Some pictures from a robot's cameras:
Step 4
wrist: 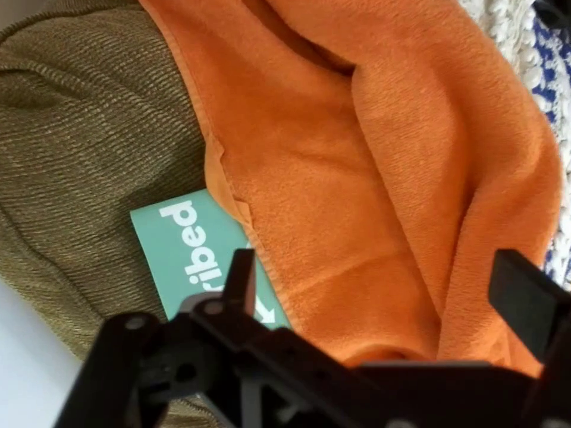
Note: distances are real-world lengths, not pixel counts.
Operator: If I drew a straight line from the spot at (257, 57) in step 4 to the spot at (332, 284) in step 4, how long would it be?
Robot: 0.184 m
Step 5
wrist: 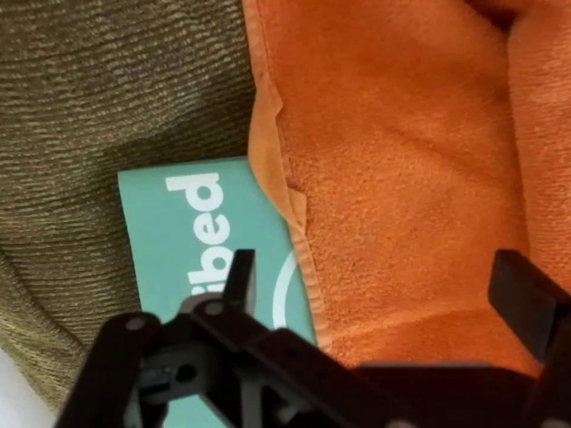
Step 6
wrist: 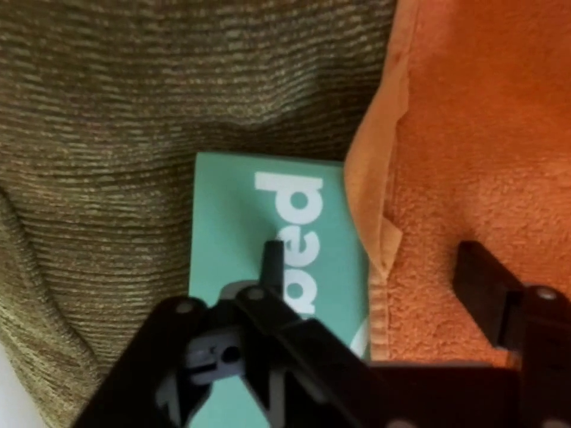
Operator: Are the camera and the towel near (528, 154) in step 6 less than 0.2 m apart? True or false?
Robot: True
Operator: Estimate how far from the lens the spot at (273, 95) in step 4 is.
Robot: 0.337 m
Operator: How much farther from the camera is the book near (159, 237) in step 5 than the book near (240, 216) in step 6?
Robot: 0.055 m
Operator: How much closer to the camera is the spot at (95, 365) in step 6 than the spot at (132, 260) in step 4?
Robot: 0.150 m
